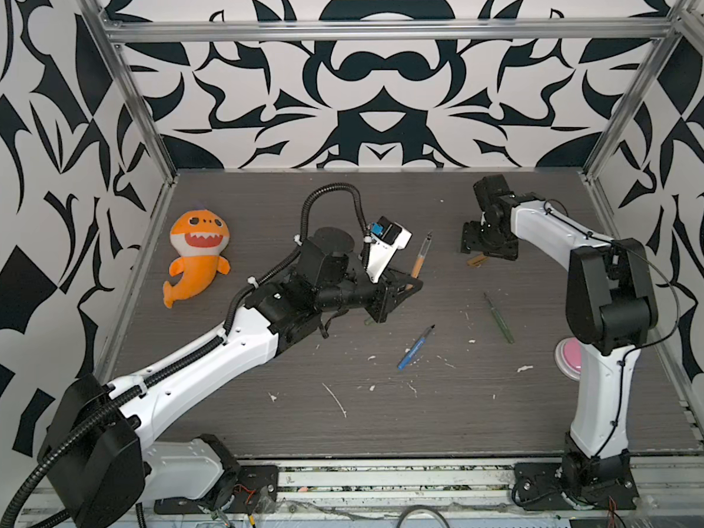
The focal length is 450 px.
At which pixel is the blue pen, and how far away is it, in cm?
(415, 347), 91.1 cm
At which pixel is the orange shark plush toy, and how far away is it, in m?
(199, 237), 0.988 m
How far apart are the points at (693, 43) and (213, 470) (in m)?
1.138
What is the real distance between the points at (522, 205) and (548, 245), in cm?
9.6
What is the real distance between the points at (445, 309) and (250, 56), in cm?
72.9
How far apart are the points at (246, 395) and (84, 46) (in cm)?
79.3
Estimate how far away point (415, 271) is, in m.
0.718
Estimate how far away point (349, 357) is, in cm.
90.4
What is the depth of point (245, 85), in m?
1.088
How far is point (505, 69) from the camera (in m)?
1.072
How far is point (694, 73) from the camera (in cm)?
89.3
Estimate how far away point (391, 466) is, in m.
0.784
